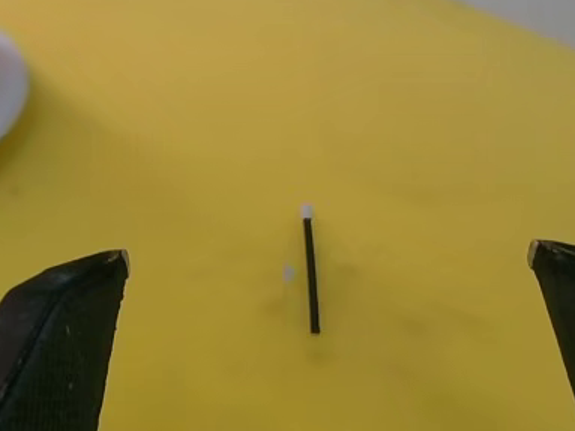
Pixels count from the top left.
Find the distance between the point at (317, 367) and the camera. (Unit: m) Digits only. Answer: 0.176
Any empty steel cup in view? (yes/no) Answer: No.
